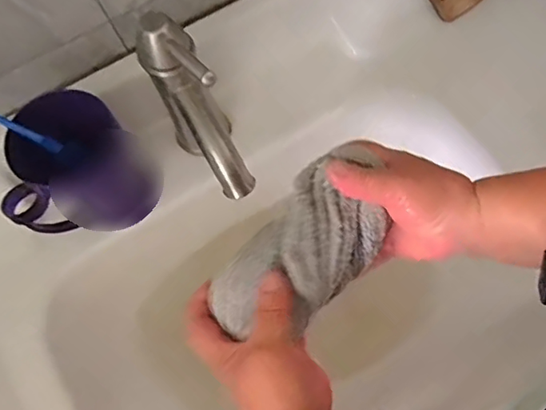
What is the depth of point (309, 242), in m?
0.35
